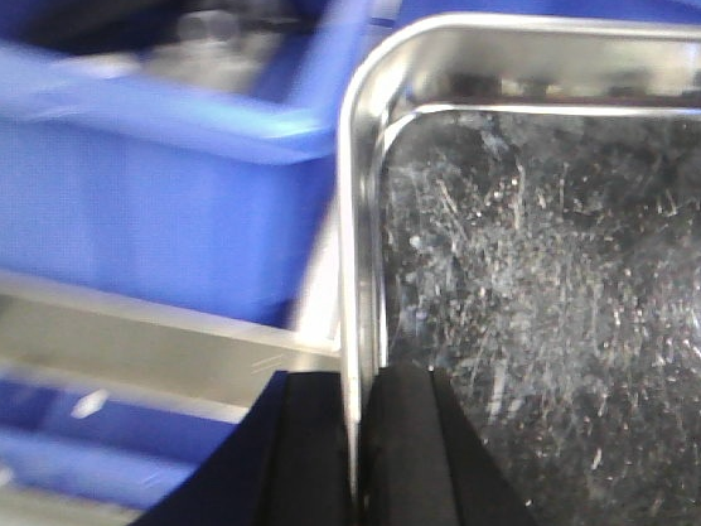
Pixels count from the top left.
Work out how far the silver tray located at (562, 307) is from the camera's viewpoint.
16.1 centimeters
Work out how far pixel (233, 469) is from the camera's viewpoint.
8.2 centimeters
Work out how far pixel (657, 367) is from the camera's viewpoint.
16.4 centimeters
